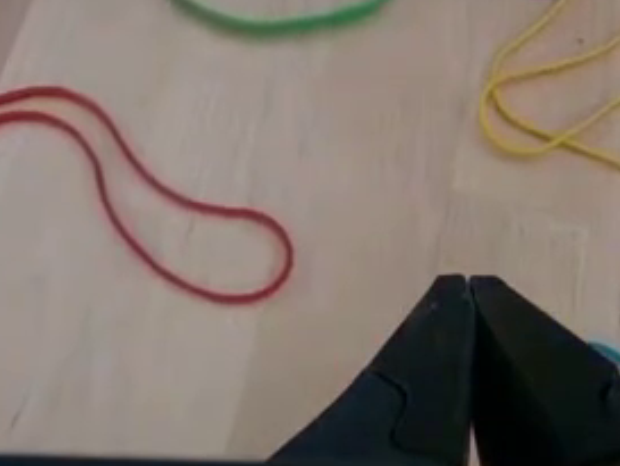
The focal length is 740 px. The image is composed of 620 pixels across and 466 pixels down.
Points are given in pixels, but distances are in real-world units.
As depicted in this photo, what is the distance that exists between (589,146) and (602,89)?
0.02 meters

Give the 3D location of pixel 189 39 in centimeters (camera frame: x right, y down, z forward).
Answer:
(-3.7, -6.1, 23.1)

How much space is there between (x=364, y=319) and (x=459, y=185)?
51 millimetres

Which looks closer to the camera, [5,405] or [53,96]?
[5,405]

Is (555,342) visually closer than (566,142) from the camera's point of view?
Yes

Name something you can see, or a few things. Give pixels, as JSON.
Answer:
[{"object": "yellow band", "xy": [503, 128]}, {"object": "red band", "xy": [35, 117]}]

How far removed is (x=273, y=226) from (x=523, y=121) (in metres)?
0.09

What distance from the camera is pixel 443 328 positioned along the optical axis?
0.09 meters

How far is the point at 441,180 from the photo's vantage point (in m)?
0.23

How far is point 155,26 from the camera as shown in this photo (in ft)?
0.76

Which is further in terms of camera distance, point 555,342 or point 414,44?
point 414,44

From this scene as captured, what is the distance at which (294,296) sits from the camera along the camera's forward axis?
213 millimetres

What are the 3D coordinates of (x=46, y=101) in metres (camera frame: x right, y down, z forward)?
(-0.077, -0.039, 0.223)

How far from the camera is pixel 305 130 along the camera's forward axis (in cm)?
22.6

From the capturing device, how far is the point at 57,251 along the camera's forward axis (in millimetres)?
212

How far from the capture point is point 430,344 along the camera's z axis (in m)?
0.08

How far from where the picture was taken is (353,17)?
0.778 ft

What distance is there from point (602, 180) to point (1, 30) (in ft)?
0.63
